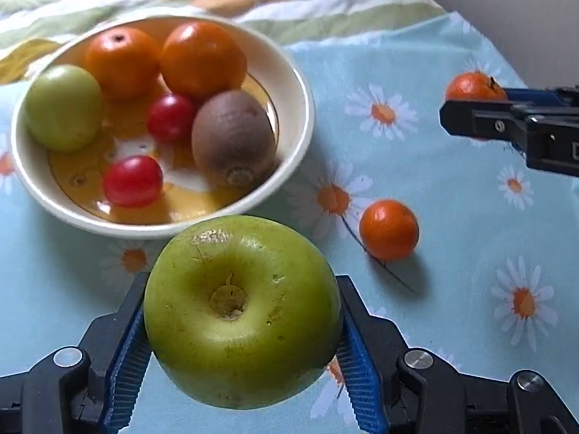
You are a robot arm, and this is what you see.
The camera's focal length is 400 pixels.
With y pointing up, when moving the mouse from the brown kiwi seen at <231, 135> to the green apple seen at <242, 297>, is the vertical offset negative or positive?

Negative.

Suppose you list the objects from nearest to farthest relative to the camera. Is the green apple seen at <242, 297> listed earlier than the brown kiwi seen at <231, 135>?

Yes.

